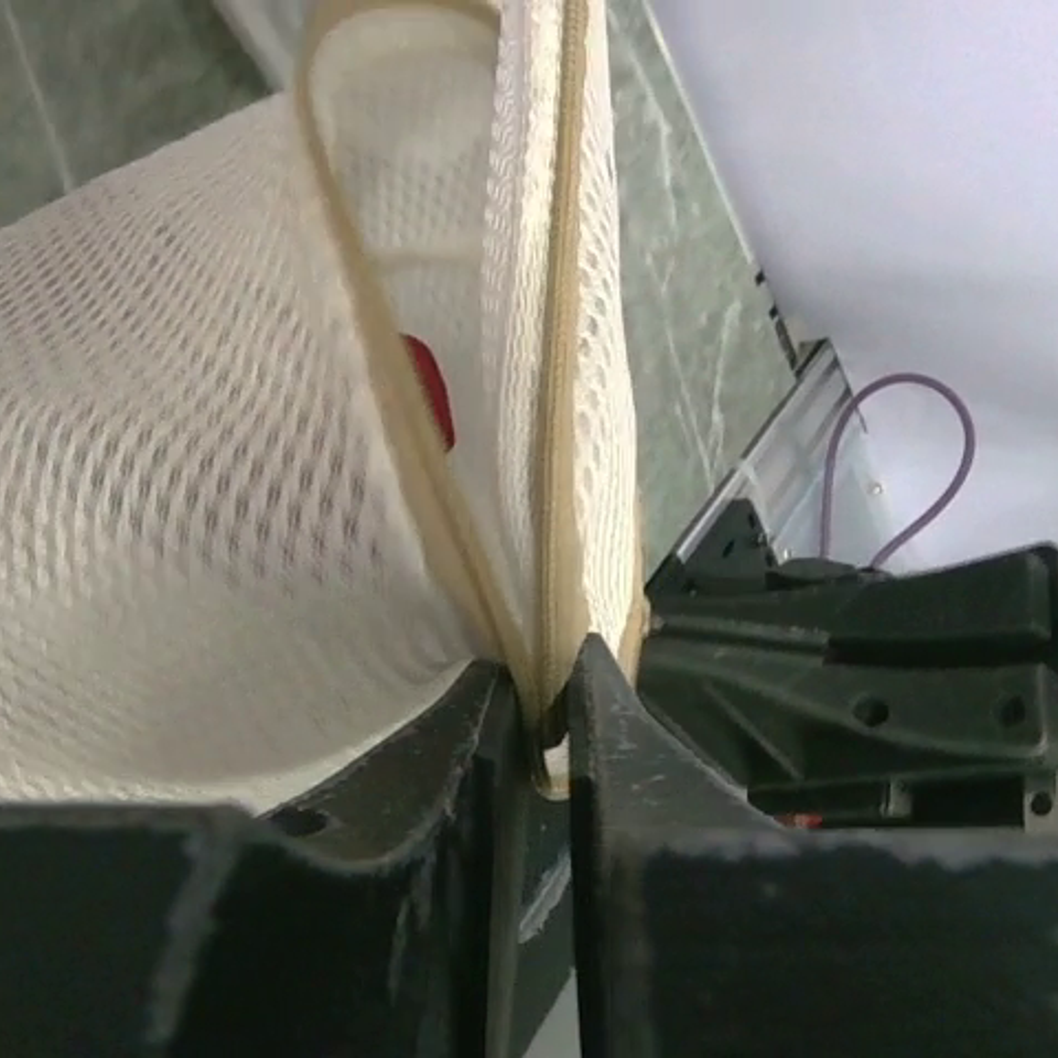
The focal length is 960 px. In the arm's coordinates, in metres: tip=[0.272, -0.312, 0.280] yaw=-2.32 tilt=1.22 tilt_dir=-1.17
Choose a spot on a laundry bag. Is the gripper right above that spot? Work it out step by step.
Laundry bag: at (102, 549)
Where the gripper would land: (2, 649)
Offset right in the image ≈ -0.049 m (measured parallel to the ground, though from here the point appears right of the landing spot)
Offset up in the image ≈ 0.015 m
Image right, in the arm's axes = (cos(yaw), sin(yaw)) = (cos(-2.32), sin(-2.32)) = (-0.681, -0.732)
Image up, in the arm's axes = (-sin(yaw), cos(yaw)) = (0.732, -0.681)
Move = offset right · image right + offset up · image up = -0.049 · (-0.681, -0.732) + 0.015 · (0.732, -0.681) = (0.044, 0.026) m
Goal = tip + move = (0.272, -0.312) + (0.044, 0.026) = (0.316, -0.286) m
Distance to move = √(0.044² + 0.026²) = 0.051 m
Lined up (within 0.02 m)? 0.051 ≥ 0.02, so no
